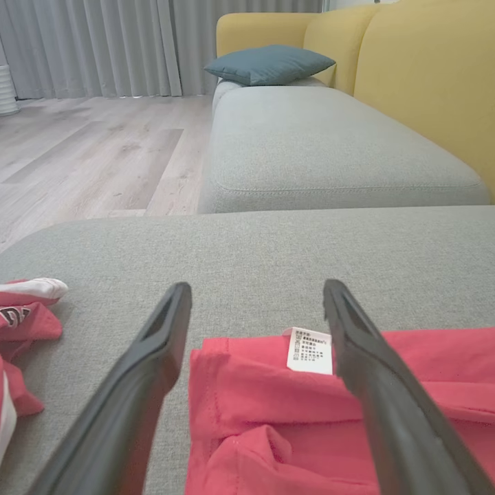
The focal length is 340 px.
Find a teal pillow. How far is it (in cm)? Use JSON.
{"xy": [275, 64], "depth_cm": 152.4}
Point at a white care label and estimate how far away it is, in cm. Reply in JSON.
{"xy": [309, 358], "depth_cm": 19.5}
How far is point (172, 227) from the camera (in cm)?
41.4
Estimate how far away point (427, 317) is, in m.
0.262
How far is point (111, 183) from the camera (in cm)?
148.3
